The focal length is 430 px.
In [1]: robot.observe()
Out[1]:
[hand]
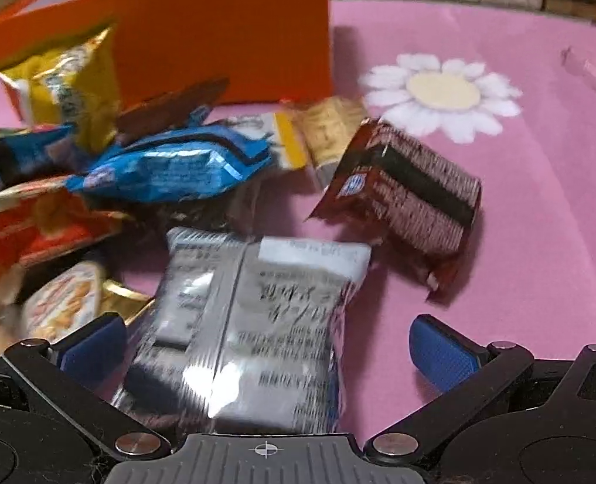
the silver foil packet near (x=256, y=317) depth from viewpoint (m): 0.14
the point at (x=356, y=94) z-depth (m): 0.32
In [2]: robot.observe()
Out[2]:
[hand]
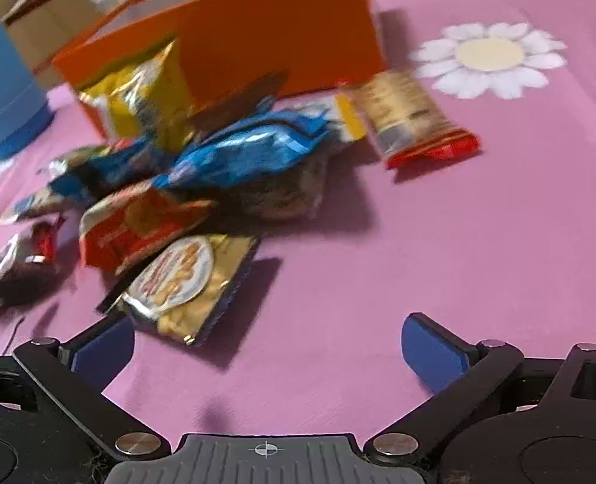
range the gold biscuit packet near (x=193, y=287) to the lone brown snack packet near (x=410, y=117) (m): 0.16
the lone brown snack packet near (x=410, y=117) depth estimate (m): 0.24
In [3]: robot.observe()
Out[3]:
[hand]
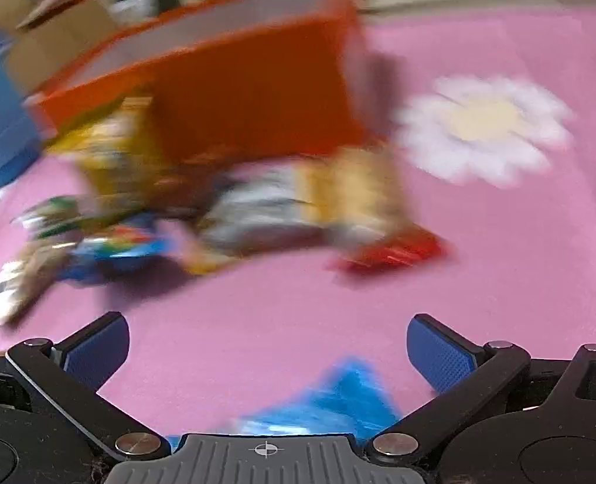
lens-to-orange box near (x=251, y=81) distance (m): 0.28
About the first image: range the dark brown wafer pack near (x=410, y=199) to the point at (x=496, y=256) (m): 0.06
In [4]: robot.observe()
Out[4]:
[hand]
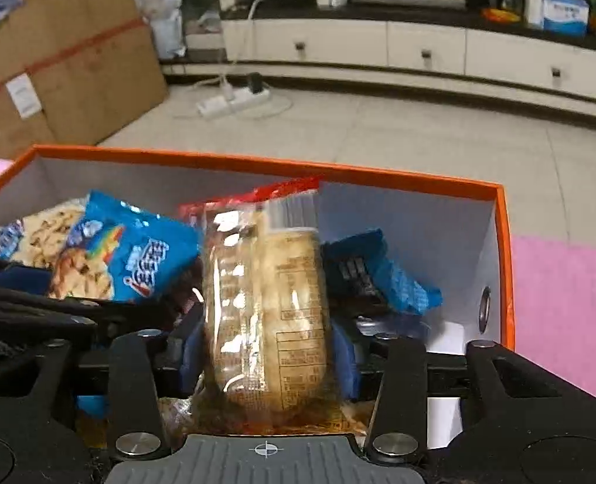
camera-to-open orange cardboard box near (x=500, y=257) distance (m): 0.16
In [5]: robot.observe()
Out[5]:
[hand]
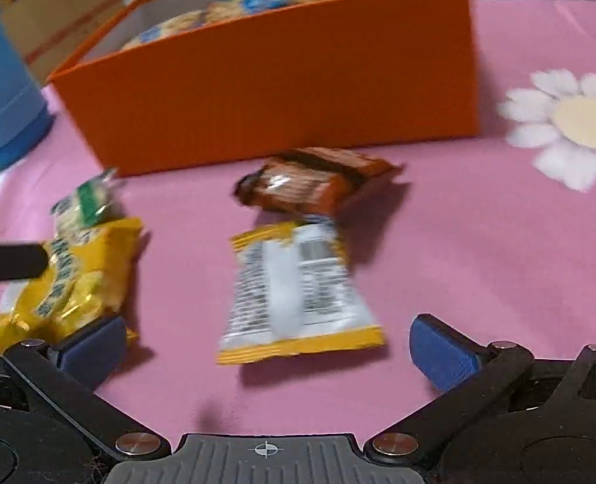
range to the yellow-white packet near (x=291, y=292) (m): 0.19
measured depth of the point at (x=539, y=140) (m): 0.25
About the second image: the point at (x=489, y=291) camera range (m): 0.18
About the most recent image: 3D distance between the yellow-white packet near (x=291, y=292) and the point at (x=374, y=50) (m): 0.14
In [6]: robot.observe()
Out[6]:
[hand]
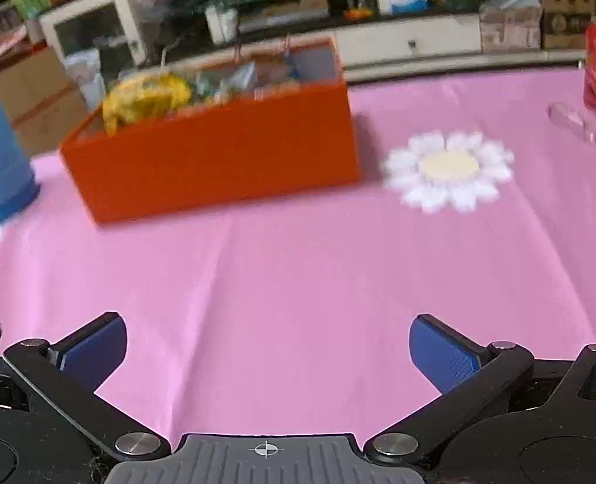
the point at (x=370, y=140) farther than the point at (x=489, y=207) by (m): 0.13
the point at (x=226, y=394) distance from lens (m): 0.25
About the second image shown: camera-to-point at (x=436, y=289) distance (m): 0.19
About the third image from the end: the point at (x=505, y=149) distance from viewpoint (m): 1.10
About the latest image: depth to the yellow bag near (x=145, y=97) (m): 0.43
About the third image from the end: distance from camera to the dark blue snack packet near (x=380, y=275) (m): 0.17
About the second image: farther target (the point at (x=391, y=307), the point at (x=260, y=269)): point at (x=260, y=269)
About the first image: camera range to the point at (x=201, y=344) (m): 0.13
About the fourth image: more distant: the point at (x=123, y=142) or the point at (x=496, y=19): point at (x=123, y=142)
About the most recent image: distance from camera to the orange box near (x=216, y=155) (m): 0.38
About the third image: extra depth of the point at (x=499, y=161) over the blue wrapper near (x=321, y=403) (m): 0.09
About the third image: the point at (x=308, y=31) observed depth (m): 0.25
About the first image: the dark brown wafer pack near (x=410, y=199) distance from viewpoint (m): 0.18
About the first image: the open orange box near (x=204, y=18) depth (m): 0.26
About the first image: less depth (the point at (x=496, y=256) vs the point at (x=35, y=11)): point at (x=496, y=256)
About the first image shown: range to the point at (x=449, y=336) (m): 0.11
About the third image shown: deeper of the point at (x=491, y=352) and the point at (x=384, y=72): point at (x=384, y=72)
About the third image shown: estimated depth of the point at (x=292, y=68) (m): 0.27
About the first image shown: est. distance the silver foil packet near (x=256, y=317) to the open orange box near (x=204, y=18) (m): 0.22
